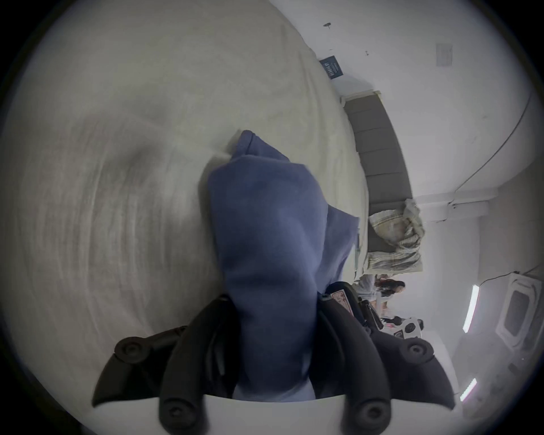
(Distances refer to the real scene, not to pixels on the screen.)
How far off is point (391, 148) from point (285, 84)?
881 millimetres

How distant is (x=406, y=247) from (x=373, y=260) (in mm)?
178

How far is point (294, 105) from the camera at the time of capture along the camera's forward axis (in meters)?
0.173

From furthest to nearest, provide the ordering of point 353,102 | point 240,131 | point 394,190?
point 353,102, point 394,190, point 240,131

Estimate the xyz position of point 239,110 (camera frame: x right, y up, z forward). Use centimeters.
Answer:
(-2.3, 7.6, 9.7)

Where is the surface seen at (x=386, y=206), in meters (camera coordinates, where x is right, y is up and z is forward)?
(0.577, 0.059, 0.687)

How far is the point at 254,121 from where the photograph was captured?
4.30 inches

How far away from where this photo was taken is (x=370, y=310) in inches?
5.67

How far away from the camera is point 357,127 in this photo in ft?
2.682

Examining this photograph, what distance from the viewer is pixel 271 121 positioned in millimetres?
127

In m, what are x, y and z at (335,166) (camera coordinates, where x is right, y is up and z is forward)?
(0.137, 0.111, 0.320)

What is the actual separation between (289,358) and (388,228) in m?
0.801

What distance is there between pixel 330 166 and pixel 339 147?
15.8 cm

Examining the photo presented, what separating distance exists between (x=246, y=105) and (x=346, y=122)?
2.804 feet

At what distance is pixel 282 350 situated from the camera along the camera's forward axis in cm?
6.7

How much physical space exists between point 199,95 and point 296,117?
5.41 inches

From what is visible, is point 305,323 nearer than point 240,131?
Yes

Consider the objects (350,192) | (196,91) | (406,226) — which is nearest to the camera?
(196,91)

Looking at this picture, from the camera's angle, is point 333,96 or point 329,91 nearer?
point 329,91

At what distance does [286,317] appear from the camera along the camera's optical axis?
0.244ft

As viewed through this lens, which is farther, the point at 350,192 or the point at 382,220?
the point at 382,220

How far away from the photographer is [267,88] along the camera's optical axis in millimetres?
125

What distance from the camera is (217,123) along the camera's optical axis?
82 millimetres
